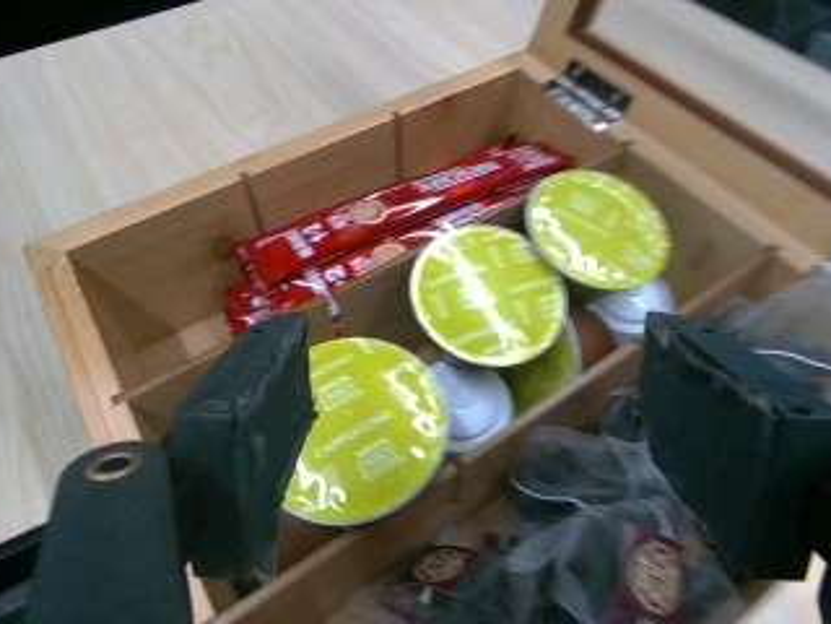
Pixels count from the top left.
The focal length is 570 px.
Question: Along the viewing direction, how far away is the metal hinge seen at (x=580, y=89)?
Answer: 25.3 cm

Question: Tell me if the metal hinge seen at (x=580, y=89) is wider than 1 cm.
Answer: yes

